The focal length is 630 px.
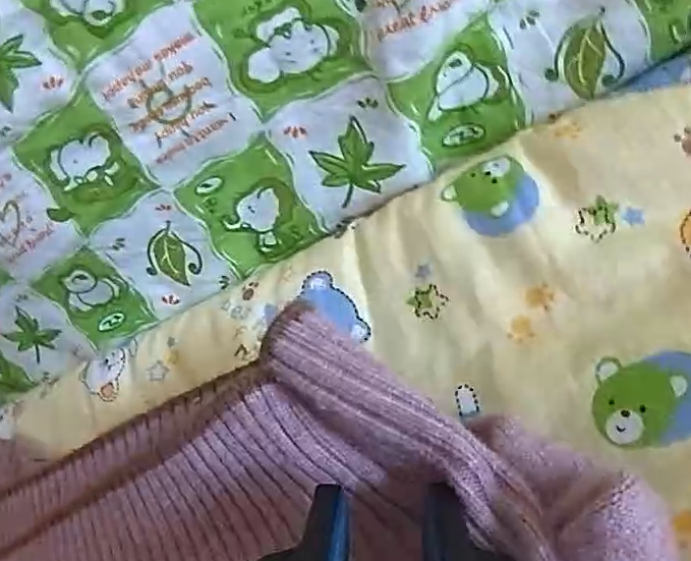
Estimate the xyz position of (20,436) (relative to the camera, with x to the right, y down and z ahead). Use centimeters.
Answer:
(-14.4, 6.5, 24.3)

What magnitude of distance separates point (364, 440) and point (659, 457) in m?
0.06

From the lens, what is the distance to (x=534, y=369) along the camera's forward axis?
14.0 centimetres

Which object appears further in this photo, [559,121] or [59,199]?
[59,199]

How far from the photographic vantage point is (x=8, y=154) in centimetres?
19.0

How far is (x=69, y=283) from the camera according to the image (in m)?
0.23

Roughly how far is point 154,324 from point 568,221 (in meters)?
0.17

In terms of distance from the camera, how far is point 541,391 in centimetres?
13.4

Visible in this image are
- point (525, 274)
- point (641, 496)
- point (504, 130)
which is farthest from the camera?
point (504, 130)

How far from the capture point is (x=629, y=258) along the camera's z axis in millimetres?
140

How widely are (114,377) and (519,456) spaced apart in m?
0.17

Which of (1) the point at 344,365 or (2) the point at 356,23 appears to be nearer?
(1) the point at 344,365

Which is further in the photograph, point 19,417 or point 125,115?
point 19,417

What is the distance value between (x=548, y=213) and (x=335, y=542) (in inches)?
4.04

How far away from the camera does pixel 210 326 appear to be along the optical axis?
0.21m

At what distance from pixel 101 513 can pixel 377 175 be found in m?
0.13

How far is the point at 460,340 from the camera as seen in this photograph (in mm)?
159

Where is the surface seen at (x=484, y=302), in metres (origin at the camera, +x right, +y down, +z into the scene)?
(0.036, 0.006, 0.161)

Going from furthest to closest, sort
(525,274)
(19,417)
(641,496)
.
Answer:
(19,417) > (525,274) > (641,496)

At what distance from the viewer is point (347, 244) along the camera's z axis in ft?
0.65

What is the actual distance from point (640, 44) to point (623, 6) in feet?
0.04

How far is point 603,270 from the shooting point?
14.3 centimetres

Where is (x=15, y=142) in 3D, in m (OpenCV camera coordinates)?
(-0.111, -0.049, 0.187)
